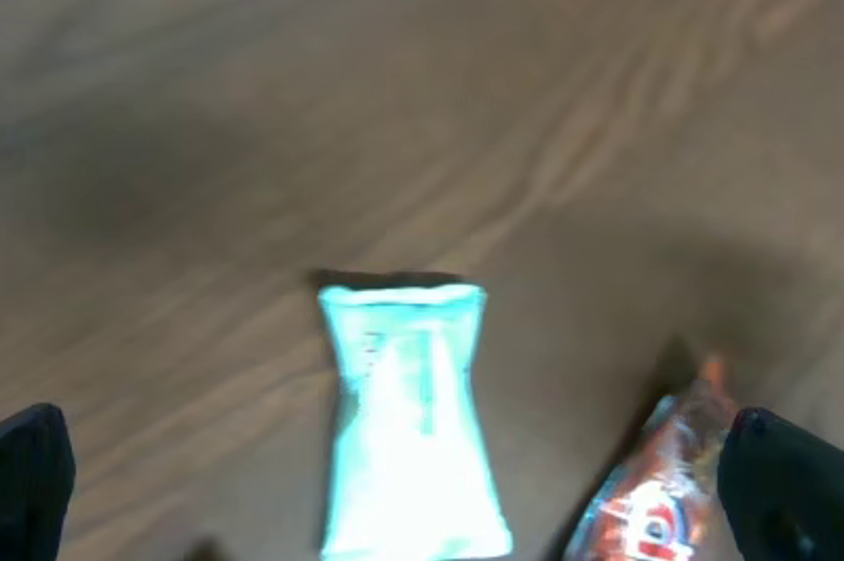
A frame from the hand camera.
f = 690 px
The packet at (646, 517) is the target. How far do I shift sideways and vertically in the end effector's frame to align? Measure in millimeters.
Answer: right: 123 mm; down: 208 mm
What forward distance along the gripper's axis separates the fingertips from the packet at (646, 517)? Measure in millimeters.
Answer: 157 mm
